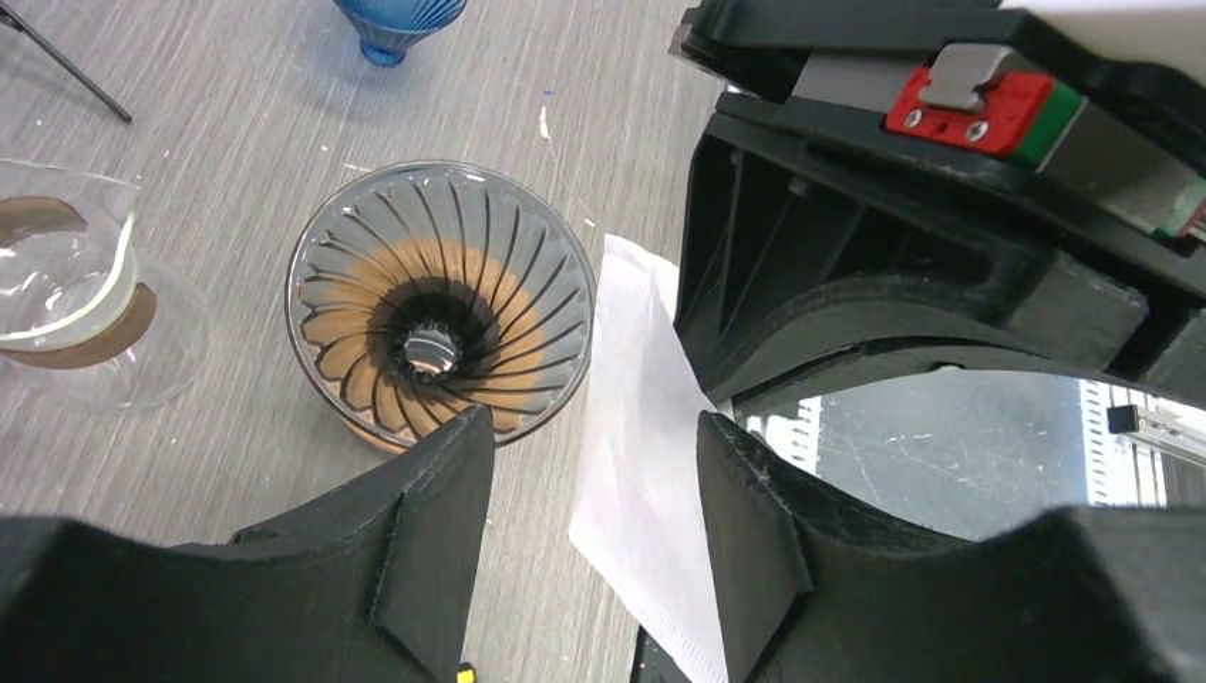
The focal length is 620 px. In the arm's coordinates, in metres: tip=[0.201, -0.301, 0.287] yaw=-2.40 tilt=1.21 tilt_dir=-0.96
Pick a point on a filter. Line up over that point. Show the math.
Filter: pixel (441, 298)
Going straight down, the gripper lands at: (451, 496)
Offset right in the image: about -0.027 m
Offset up in the image: about 0.077 m
Image right, in the arm's axes = (cos(yaw), sin(yaw)) = (cos(-2.40), sin(-2.40)) = (-0.737, -0.675)
Image up, in the arm's axes = (-sin(yaw), cos(yaw)) = (0.675, -0.737)
Move = offset right * image right + offset up * image up = -0.027 * (-0.737, -0.675) + 0.077 * (0.675, -0.737) = (0.072, -0.039) m
Target = tip + move = (0.201, -0.301) + (0.072, -0.039) = (0.273, -0.340) m
Distance to move = sqrt(0.072^2 + (-0.039)^2) = 0.082 m
Lined up already (within 0.02 m)? 0.082 >= 0.02, so no
